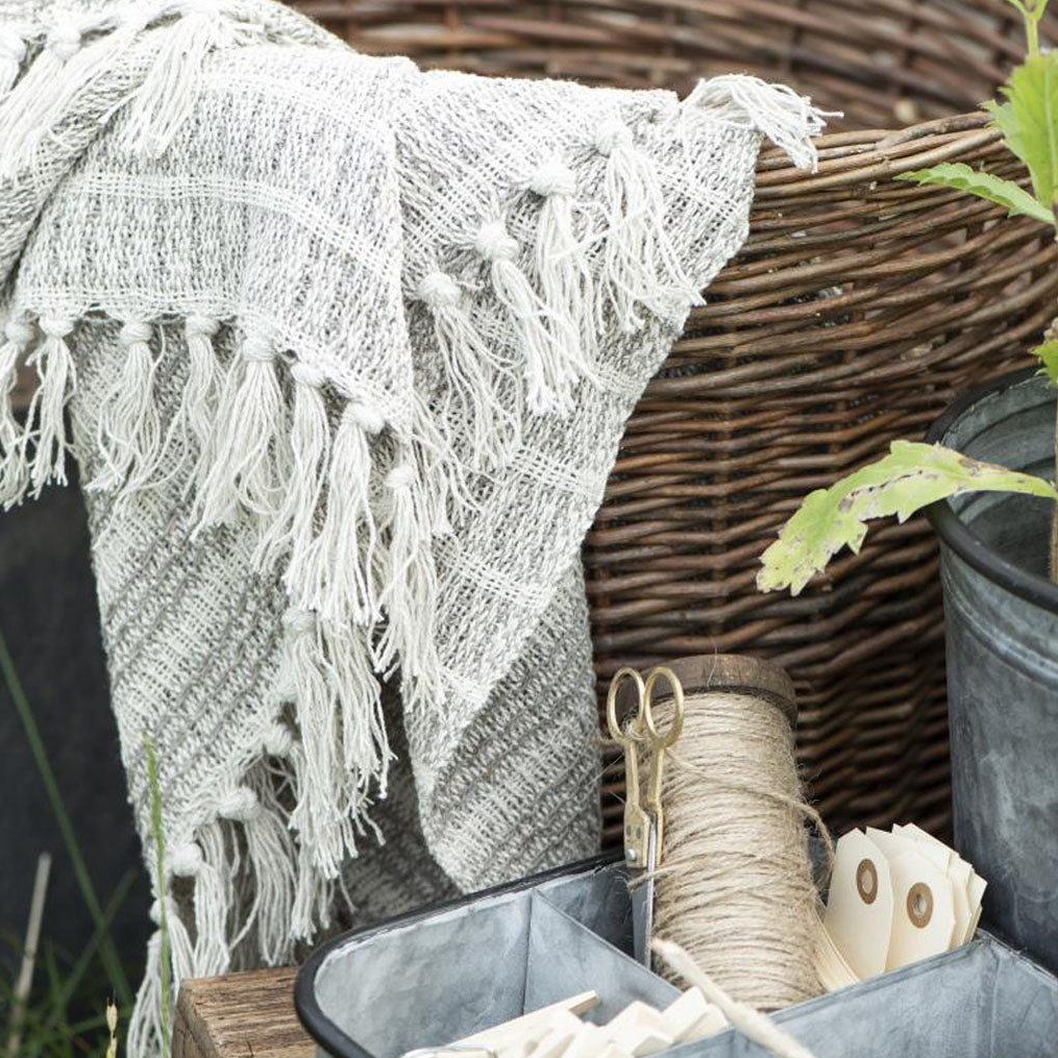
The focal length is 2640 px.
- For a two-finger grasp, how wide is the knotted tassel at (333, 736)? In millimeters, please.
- 36 millimeters
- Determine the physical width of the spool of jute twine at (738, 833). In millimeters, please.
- 63 millimeters
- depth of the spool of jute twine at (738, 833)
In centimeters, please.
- 103.4 centimeters
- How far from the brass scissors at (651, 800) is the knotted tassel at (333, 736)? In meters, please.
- 0.146 meters
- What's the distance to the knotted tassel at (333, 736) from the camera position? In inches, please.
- 43.7 inches
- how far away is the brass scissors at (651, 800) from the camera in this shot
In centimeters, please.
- 104.4 centimeters
